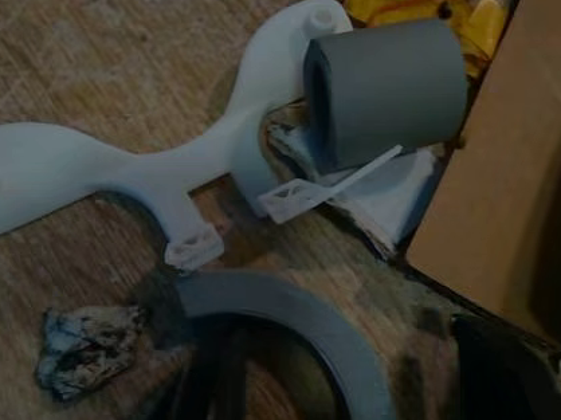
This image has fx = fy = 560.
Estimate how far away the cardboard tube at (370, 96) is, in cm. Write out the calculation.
Physical span ≈ 3.4 cm
Edges: (309, 107), (464, 80)
Span in the image = √((464 - 309)² + (107 - 80)²) = 157 px
Depth = focal length · physical span / span in the image = 560 · 3.4 / 157 = 12.1 cm
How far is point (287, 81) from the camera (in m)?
0.129
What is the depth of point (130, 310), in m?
0.116
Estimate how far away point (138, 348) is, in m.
0.114
